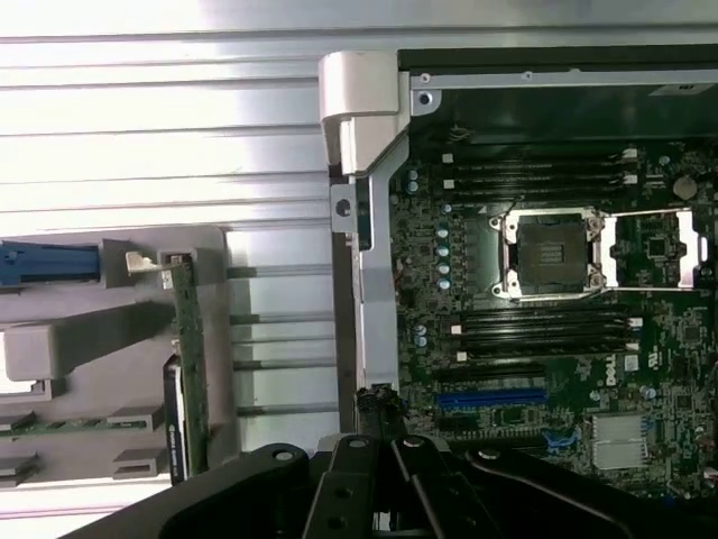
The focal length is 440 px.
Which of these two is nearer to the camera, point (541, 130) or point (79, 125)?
point (541, 130)

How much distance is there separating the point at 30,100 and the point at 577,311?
1.607ft

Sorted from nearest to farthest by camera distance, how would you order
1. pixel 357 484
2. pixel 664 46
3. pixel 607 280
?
1. pixel 357 484
2. pixel 664 46
3. pixel 607 280

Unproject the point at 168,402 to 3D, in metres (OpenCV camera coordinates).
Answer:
(-0.128, 0.086, 0.296)

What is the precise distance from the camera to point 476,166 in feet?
1.166

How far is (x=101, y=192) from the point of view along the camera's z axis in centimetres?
37.0

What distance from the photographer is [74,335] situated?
249 millimetres

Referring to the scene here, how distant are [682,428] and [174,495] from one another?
43.3 cm

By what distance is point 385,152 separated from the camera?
8.58 inches

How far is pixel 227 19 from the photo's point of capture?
368 millimetres

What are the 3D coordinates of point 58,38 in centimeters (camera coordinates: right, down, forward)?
(-25.1, -19.8, 36.7)

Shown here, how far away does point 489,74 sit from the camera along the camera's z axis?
210mm

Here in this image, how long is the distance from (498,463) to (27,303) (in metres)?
0.405

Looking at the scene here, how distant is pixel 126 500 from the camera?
0.377 metres

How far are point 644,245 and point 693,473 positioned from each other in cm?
20.1

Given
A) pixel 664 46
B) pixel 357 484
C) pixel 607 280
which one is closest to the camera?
pixel 357 484

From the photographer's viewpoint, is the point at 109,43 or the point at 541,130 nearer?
the point at 541,130

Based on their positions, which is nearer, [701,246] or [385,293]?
[385,293]

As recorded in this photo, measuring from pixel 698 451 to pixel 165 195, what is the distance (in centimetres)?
50.3

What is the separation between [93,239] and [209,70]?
17.1cm

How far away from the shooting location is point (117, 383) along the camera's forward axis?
1.213ft

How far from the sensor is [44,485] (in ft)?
1.232

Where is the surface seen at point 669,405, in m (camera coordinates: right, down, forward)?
(0.264, 0.111, 0.371)
